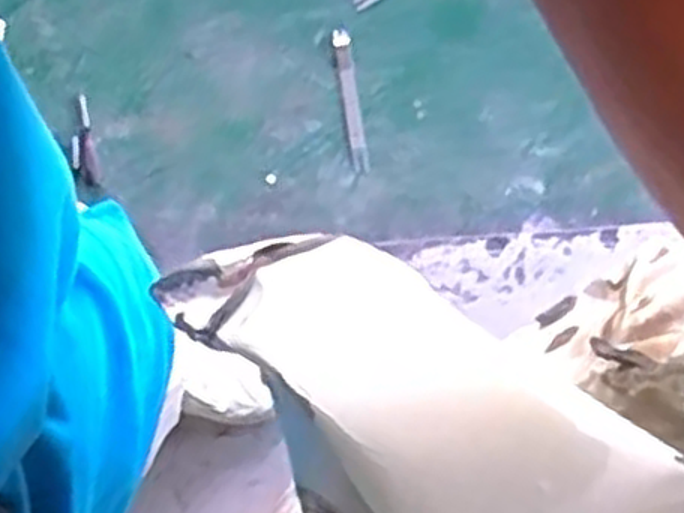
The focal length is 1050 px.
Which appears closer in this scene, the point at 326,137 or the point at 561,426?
the point at 561,426

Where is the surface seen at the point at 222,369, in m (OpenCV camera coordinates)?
(-0.149, 0.142, 1.315)

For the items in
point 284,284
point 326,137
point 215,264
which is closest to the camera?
point 284,284

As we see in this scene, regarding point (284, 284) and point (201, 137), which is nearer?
point (284, 284)

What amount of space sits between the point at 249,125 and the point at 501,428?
139.3 cm

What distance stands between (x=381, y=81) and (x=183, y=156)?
1.104 ft

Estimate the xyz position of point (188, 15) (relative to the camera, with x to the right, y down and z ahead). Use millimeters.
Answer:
(-244, -383, 1678)

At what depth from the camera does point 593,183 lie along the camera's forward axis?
64.78 inches

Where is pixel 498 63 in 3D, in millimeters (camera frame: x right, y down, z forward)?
(255, -313, 1704)

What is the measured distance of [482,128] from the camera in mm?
1685

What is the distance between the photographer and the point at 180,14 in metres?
1.678

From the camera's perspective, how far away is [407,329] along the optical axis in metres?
0.344

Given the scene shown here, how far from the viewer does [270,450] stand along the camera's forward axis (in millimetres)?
1391

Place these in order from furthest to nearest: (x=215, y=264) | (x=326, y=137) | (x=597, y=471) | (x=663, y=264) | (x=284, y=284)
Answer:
1. (x=326, y=137)
2. (x=663, y=264)
3. (x=215, y=264)
4. (x=284, y=284)
5. (x=597, y=471)

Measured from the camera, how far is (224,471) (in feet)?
4.596

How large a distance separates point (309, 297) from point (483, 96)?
54.32 inches

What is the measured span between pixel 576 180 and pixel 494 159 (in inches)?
5.27

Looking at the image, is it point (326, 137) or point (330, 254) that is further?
point (326, 137)

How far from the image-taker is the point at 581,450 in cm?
30.8

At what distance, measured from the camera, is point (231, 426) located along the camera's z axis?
1.400 metres

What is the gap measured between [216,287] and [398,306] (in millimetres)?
88

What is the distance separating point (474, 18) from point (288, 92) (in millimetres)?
331

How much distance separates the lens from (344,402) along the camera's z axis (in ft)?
1.077
